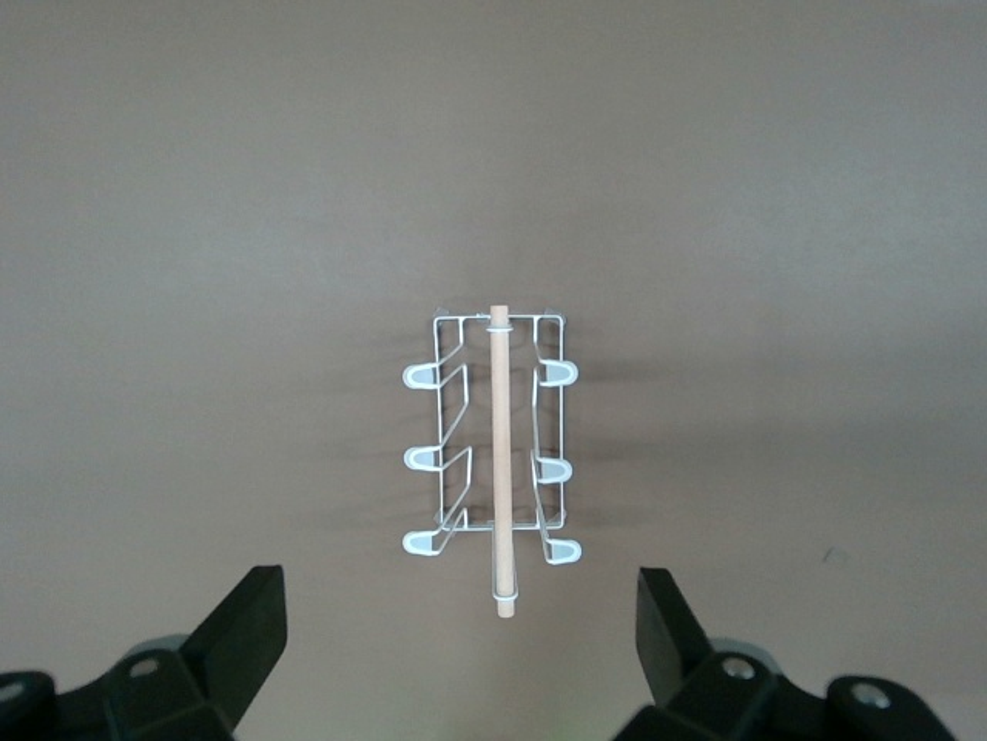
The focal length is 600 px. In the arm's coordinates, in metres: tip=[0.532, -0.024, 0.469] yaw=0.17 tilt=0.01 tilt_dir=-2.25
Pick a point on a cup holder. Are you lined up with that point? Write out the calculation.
Cup holder: at (495, 463)
Going straight down, the gripper lands at: (491, 395)
Offset right in the image ~ 0.006 m
Offset up in the image ~ -0.032 m
Image right, in the arm's axes = (cos(yaw), sin(yaw)) = (cos(0.17), sin(0.17)) = (0.986, 0.169)
Image up, in the arm's axes = (-sin(yaw), cos(yaw)) = (-0.169, 0.986)
Move = offset right * image right + offset up * image up = 0.006 * (0.986, 0.169) + (-0.032) * (-0.169, 0.986) = (0.011, -0.031) m
Target = tip + move = (0.532, -0.024) + (0.011, -0.031) = (0.543, -0.055) m
Distance to move = sqrt(0.011**2 + (-0.031)**2) = 0.033 m
Lined up (within 0.02 m)? 0.033 >= 0.02, so no
